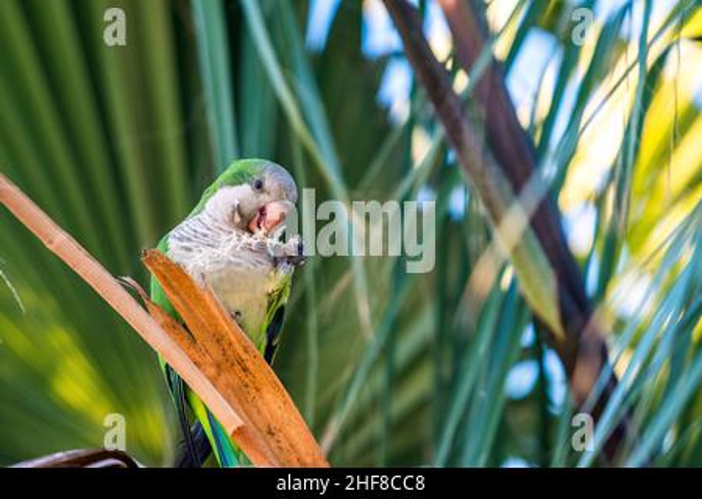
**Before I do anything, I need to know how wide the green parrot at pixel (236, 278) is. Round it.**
9 cm

